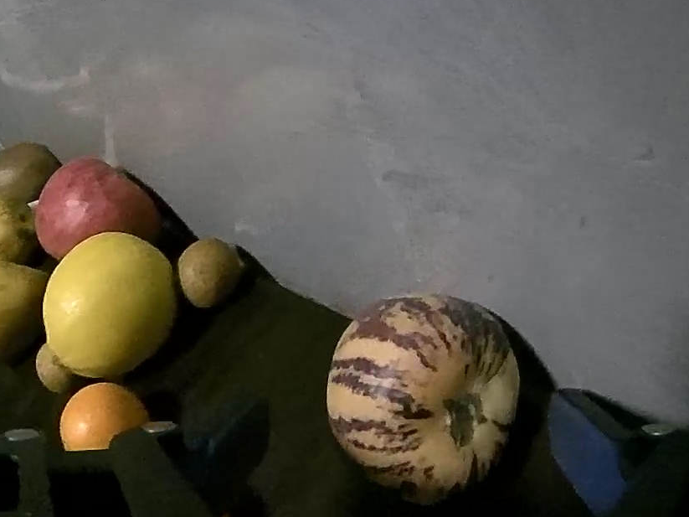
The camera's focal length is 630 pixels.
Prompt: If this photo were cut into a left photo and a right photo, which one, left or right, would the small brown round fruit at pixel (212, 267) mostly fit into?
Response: left

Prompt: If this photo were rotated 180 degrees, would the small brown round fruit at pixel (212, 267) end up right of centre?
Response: yes

